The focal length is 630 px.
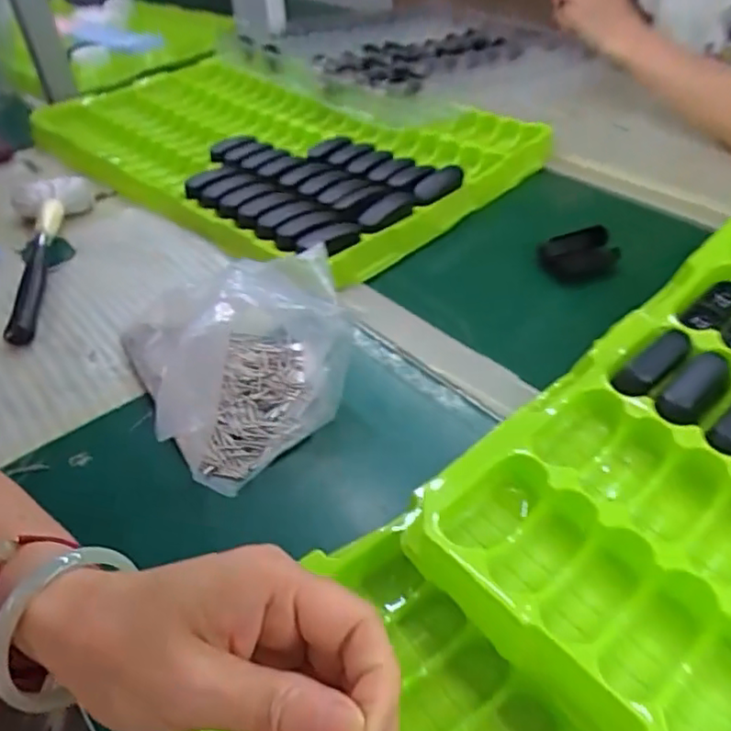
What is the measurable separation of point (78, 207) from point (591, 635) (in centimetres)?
63.8

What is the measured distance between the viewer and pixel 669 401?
1.229 ft

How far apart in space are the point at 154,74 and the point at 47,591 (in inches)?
35.90

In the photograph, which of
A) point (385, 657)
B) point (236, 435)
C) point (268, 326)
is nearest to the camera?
point (385, 657)

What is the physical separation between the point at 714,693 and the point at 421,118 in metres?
0.66

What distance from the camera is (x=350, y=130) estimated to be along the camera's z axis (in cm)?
77.9

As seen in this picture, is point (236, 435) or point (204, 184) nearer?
point (236, 435)

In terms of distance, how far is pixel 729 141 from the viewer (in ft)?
2.55

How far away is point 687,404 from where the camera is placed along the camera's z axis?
375mm

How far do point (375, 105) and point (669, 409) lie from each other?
537 millimetres

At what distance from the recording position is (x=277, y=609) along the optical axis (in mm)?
205

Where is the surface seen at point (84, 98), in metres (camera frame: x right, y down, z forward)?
(-0.394, -0.374, 0.881)

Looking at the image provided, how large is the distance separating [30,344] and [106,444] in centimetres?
14.3

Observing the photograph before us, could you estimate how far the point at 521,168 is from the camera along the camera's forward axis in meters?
0.69

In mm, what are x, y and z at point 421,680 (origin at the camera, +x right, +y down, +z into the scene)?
(27, 153, 305)

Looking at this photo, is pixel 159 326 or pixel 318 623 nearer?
pixel 318 623

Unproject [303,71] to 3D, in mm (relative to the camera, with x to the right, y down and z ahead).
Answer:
(-83, -393, 839)

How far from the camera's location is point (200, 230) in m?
0.62

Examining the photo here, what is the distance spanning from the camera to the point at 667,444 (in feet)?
1.18

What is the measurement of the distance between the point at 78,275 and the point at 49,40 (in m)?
0.43

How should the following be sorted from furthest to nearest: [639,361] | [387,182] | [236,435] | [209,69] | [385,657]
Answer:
1. [209,69]
2. [387,182]
3. [236,435]
4. [639,361]
5. [385,657]

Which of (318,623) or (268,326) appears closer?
(318,623)

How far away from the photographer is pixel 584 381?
0.39m
